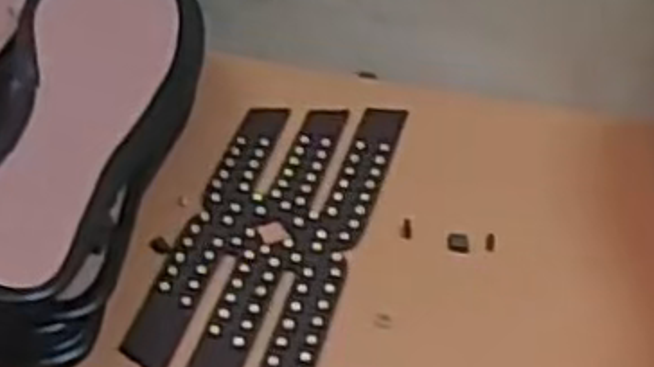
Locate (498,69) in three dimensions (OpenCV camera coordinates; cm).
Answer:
(8.4, -5.6, 60.0)

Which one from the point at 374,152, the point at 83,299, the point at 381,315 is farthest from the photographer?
the point at 374,152

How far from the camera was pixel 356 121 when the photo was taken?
0.562m

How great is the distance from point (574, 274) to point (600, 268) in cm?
1.3

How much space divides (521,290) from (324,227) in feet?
0.276

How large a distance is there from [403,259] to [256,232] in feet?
0.199

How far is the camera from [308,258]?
18.96 inches

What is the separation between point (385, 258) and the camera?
1.618ft

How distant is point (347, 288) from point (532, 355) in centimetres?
7.5

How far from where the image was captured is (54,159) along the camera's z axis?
17.98 inches

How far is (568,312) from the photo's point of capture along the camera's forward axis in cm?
48.8

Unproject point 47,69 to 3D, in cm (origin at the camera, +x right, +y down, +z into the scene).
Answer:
(-11.2, -4.6, 48.7)

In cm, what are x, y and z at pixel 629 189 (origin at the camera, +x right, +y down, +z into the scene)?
(13.6, 0.3, 55.0)

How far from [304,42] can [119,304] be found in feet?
0.647

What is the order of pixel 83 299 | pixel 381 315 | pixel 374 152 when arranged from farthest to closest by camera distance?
pixel 374 152
pixel 381 315
pixel 83 299

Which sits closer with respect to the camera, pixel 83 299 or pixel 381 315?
pixel 83 299

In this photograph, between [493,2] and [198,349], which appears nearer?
[198,349]

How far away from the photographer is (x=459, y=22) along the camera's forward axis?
22.99 inches

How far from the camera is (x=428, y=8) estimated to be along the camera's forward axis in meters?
0.579

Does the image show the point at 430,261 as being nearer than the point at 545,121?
Yes

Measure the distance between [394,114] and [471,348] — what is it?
0.144m

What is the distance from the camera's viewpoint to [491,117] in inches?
22.86

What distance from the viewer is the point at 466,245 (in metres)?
0.510
